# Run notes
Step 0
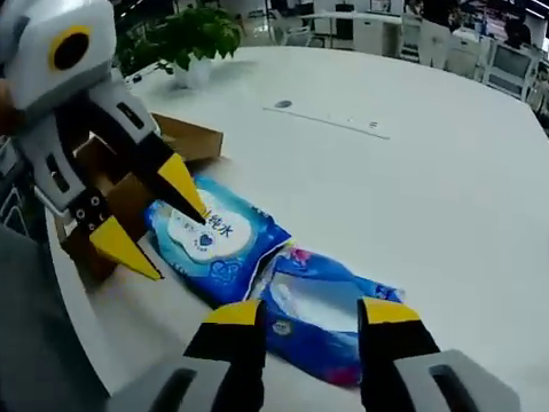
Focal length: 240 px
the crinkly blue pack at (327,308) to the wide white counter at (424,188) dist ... 0.24 m
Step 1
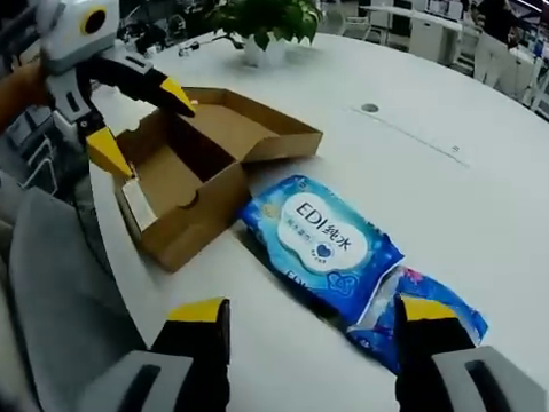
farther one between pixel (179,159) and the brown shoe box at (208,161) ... Pixel (179,159)
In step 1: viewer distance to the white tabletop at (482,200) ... 0.29 m
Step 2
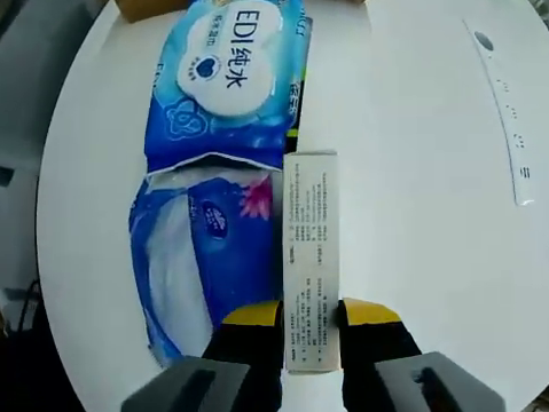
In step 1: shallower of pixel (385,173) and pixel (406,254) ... Pixel (406,254)
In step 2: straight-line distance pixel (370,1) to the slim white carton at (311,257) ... 0.30 m
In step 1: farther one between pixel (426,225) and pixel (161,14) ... Pixel (161,14)
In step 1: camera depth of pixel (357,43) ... 0.85 m
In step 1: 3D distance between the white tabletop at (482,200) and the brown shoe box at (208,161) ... 0.45 m
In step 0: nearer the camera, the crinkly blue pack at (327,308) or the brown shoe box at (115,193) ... The crinkly blue pack
